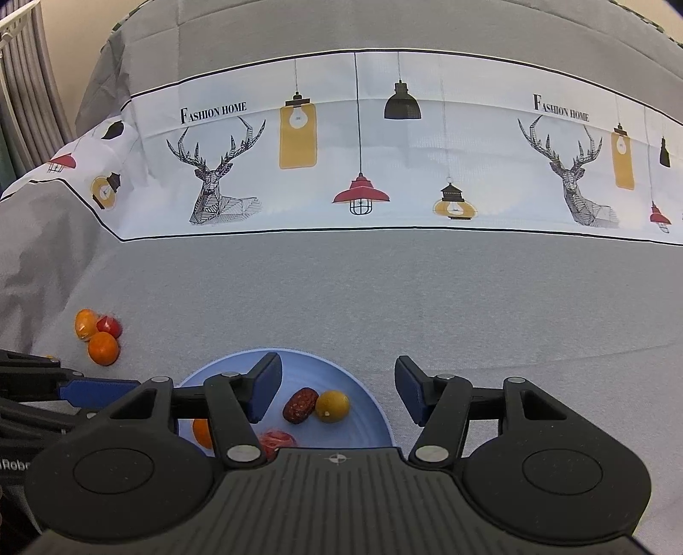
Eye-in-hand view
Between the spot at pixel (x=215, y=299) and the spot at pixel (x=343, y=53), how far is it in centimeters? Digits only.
41.8
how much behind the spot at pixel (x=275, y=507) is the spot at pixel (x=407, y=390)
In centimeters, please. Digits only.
6.7
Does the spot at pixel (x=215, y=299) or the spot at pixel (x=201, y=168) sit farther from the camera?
spot at pixel (x=201, y=168)
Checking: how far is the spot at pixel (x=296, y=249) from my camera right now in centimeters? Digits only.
40.0
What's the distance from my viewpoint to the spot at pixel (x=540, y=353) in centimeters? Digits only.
26.1
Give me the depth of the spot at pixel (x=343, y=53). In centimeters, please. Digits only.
40.8
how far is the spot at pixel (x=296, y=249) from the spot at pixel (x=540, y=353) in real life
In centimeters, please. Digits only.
30.7
